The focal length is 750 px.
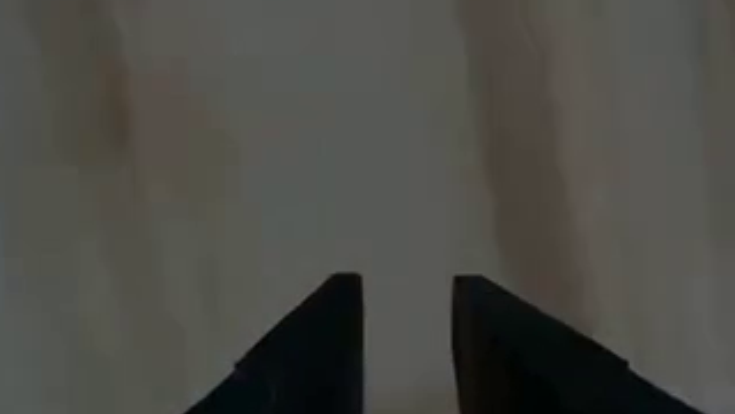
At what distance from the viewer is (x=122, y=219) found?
0.227 meters

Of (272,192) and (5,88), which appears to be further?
(272,192)

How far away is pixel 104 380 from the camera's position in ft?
0.765

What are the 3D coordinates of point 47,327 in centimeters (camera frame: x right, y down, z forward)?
(-9.8, 3.7, 22.6)

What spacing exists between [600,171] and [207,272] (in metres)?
0.142

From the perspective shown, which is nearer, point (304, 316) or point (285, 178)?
point (304, 316)

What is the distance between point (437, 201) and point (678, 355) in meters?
0.118

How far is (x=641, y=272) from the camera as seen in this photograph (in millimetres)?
280

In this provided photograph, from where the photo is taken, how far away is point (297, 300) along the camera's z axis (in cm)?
24.6

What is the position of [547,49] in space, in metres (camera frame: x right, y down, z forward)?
(0.061, -0.054, 0.256)

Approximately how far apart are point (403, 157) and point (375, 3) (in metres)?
0.051

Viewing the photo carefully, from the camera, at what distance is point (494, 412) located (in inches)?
3.57

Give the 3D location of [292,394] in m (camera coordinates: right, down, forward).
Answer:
(-0.007, 0.017, 0.070)

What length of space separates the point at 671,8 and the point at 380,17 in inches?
4.27

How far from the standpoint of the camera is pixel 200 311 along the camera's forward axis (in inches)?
9.37

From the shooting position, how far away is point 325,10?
0.233 meters

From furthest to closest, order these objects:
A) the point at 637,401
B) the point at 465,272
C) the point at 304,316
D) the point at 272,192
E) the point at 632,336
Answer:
the point at 632,336
the point at 465,272
the point at 272,192
the point at 304,316
the point at 637,401

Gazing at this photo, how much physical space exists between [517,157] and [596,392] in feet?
0.633

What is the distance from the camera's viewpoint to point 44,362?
0.227 meters

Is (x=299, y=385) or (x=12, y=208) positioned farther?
(x=12, y=208)

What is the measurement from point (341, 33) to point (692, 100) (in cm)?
13.4

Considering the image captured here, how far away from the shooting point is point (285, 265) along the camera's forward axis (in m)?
0.243

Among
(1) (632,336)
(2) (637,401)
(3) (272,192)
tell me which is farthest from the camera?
(1) (632,336)
